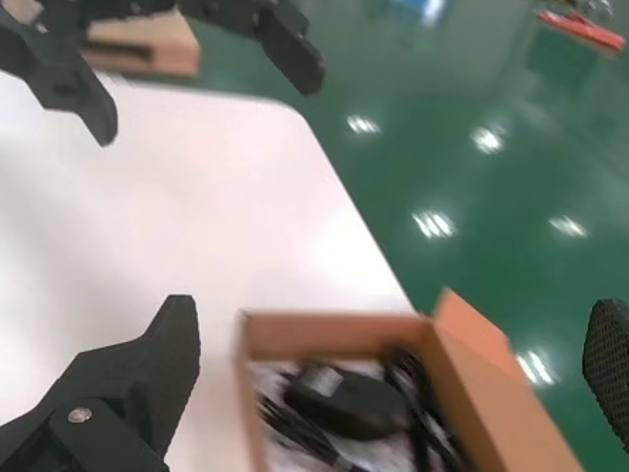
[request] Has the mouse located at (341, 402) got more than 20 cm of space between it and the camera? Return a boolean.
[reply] true
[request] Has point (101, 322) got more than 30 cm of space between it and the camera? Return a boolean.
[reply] true
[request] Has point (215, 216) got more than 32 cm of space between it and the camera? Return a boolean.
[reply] true
